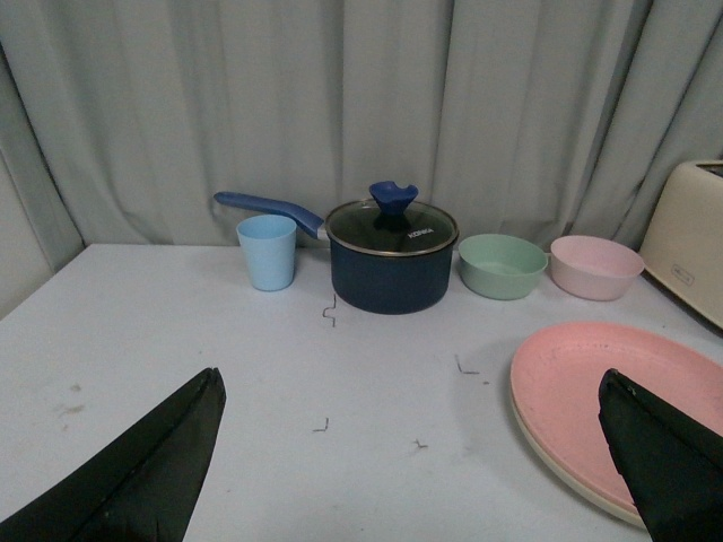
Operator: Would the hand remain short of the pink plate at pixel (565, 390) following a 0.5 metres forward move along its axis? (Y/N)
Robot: N.
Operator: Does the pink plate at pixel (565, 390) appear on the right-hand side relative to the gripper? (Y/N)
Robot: Y.
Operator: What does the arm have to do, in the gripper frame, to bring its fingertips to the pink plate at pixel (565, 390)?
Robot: Right: 0.192 metres, down: 0.246 metres, forward: 0.248 metres.
